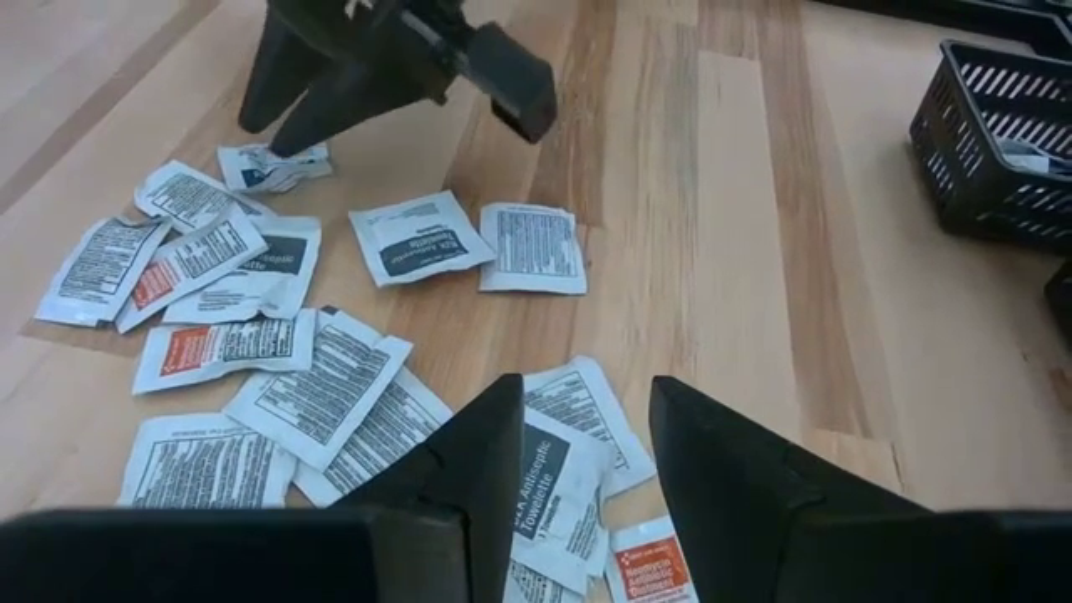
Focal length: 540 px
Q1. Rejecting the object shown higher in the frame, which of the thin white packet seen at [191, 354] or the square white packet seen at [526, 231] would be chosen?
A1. the thin white packet

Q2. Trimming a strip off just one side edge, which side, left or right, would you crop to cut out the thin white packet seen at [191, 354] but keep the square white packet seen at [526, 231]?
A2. left

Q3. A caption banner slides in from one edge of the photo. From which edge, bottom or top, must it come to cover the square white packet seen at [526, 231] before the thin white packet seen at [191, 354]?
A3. top

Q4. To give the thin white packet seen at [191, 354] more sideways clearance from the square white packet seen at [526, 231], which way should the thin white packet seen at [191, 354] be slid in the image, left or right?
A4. left

